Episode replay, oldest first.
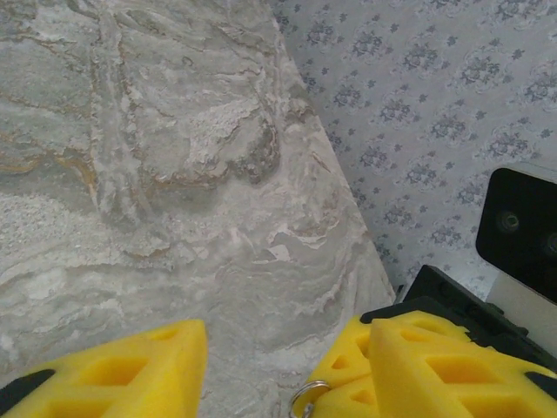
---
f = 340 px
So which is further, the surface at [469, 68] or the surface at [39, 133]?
The surface at [469, 68] is deeper.
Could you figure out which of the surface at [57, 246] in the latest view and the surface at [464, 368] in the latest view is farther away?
The surface at [57, 246] in the latest view, by depth.
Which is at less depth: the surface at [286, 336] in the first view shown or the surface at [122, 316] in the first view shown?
The surface at [122, 316] in the first view shown is closer.
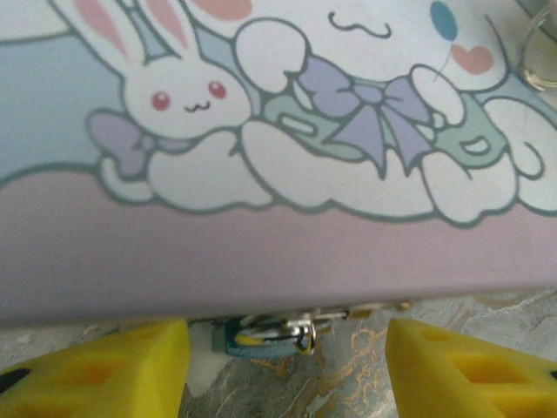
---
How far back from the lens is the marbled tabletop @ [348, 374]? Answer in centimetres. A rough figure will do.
Roughly 11 cm from the viewpoint.
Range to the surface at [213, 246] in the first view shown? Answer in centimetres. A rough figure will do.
The depth is 33 cm.
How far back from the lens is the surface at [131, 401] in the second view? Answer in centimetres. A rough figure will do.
Around 6 cm.
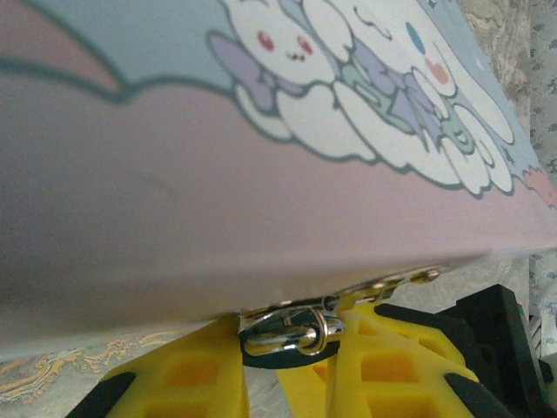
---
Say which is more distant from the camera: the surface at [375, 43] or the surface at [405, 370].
The surface at [375, 43], I'd say.
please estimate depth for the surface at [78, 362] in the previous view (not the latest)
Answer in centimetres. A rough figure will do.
About 7 cm.
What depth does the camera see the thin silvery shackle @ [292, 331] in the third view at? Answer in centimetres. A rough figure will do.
Its depth is about 7 cm.
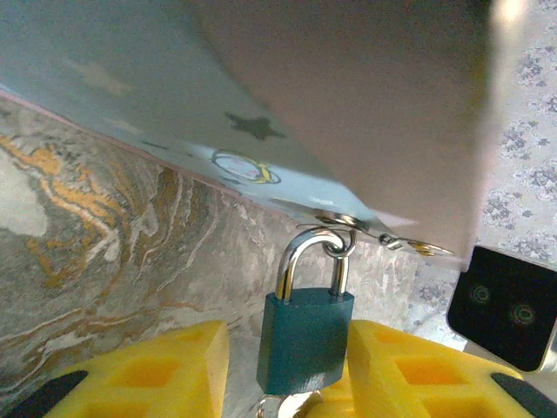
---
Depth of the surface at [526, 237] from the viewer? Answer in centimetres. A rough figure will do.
52 cm, roughly.
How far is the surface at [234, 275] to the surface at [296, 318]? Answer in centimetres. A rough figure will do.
Estimated: 5 cm.
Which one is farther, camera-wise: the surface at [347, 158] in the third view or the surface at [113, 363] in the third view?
The farther one is the surface at [113, 363] in the third view.
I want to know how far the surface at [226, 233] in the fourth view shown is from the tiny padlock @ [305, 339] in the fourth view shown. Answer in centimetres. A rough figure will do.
About 5 cm apart.
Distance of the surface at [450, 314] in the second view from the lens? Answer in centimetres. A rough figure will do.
About 13 cm from the camera.
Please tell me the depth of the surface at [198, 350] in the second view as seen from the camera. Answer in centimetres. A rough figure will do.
Estimated at 10 cm.
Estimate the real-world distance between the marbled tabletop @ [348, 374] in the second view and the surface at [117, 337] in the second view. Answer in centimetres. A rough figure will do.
Straight line: 7 cm.
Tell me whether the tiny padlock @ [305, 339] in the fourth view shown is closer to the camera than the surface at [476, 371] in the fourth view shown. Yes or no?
No
